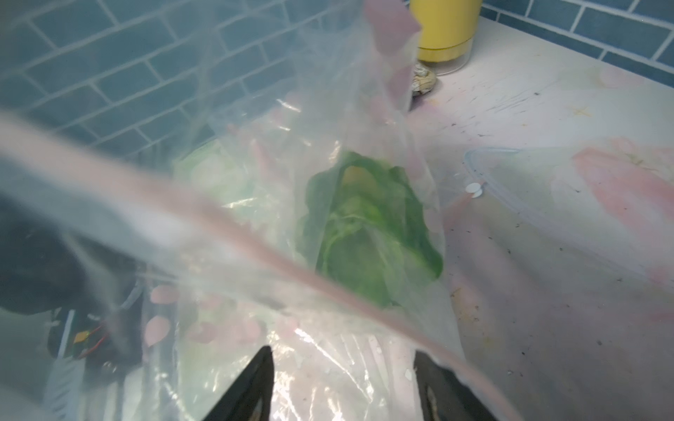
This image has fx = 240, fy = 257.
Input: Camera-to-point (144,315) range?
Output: approximately 28.8 cm
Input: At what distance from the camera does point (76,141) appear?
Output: approximately 43.2 cm
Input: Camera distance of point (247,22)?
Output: approximately 42.2 cm
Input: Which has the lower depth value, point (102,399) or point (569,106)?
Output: point (102,399)
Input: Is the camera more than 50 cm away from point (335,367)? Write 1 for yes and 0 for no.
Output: 0
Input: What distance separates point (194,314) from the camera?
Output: approximately 27.7 cm
